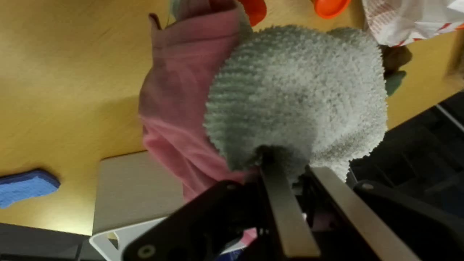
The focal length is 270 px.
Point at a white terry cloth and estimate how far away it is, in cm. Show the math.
Location: (298, 93)
Edge pixels: (295, 25), (295, 177)
Size in pixels = 177 - 25 = 152 px
Physical size ≈ 7.7 cm
Depth = focal length * physical size / size in pixels = 270 * 7.7 / 152 = 13.7 cm
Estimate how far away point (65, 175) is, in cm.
54.3
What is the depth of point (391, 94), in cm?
47.8
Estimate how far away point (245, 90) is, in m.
0.128
